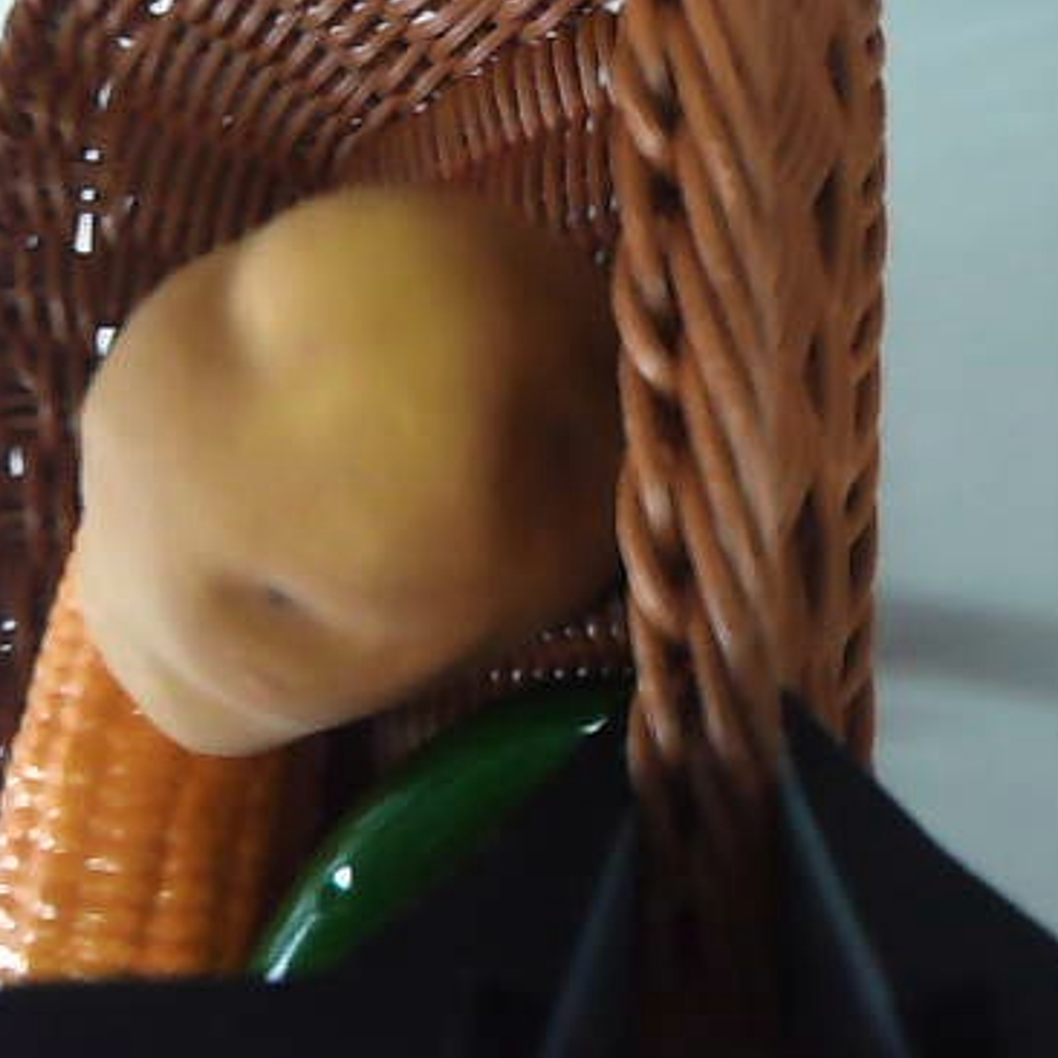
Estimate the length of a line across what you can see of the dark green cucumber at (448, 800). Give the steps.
Actual size ≈ 6.4 cm
Endpoints: (248, 962), (601, 677)
Size in pixels = √((601 − 248)² + (962 − 677)²) = 454 px
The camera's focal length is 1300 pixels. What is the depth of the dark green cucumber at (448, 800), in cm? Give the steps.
Distance from the camera = focal length × actual size / size in pixels = 1300 × 6.4 / 454 = 18.3 cm
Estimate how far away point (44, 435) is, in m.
0.24
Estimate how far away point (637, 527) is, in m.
0.11
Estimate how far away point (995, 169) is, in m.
0.24
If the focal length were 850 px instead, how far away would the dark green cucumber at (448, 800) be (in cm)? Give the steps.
Distance from the camera = focal length × actual size / size in pixels = 850 × 6.4 / 454 = 12.0 cm
